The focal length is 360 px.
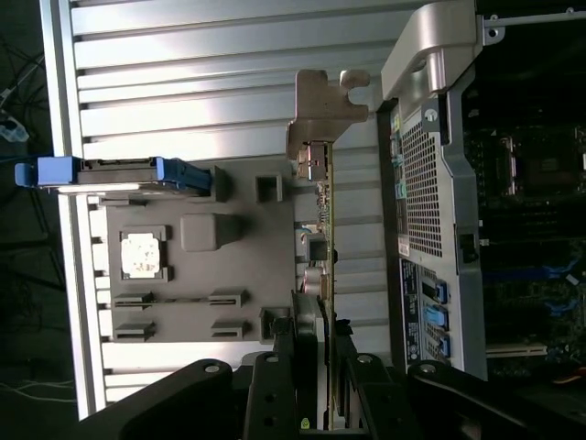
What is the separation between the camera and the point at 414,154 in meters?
0.323

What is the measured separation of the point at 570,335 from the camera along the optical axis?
39.2cm

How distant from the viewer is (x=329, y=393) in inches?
5.19

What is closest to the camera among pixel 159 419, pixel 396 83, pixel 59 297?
pixel 159 419

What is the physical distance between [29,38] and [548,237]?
65.04 inches

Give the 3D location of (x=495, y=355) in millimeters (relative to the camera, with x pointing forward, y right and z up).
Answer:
(383, 219, -140)

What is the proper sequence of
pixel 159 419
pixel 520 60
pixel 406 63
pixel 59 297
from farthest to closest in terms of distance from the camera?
pixel 59 297, pixel 520 60, pixel 406 63, pixel 159 419

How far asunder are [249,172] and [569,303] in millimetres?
378

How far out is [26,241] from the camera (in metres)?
1.295

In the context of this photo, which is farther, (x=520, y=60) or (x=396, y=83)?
(x=520, y=60)

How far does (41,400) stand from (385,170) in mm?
1570

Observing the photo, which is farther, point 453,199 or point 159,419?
point 453,199

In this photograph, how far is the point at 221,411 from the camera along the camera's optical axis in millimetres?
98

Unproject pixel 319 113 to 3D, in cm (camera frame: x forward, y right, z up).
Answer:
(12.4, 0.9, 3.8)

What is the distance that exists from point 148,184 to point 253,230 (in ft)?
0.532

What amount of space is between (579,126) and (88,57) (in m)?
0.561

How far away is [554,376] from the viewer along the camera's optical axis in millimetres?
384

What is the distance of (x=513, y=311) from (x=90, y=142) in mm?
526

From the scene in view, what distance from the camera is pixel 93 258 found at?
1.418ft

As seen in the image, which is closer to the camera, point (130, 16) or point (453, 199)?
point (453, 199)

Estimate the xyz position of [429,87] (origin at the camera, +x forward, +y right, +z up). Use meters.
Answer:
(0.258, 0.099, 0.099)

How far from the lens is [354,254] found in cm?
41.5

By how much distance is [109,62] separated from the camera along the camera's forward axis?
1.391 feet
